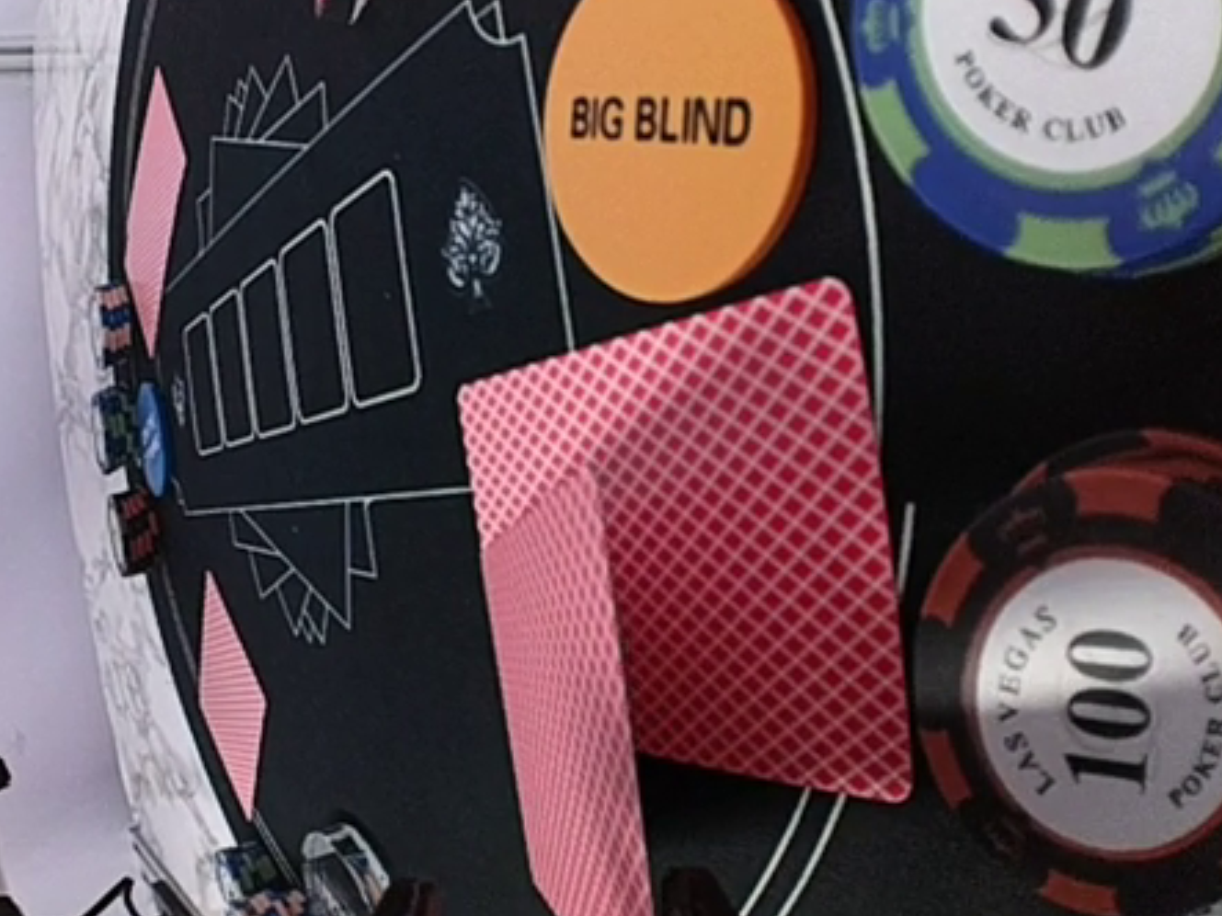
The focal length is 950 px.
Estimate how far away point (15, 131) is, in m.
0.775
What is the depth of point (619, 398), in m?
0.138
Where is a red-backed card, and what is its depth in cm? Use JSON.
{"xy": [718, 429], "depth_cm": 12.3}
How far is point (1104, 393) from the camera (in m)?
0.079
